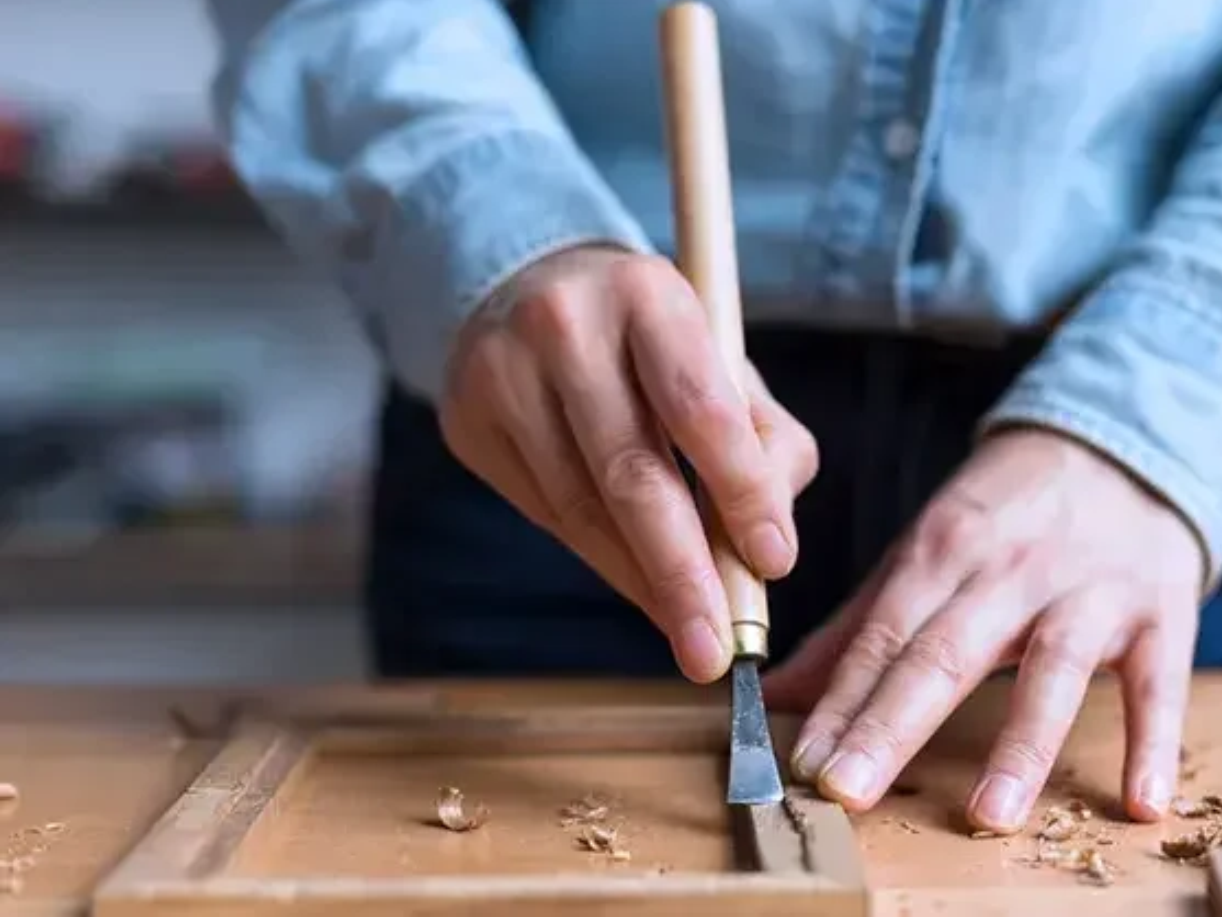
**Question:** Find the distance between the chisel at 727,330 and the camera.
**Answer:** roughly 81.7 cm

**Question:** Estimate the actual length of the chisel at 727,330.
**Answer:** roughly 24.9 cm

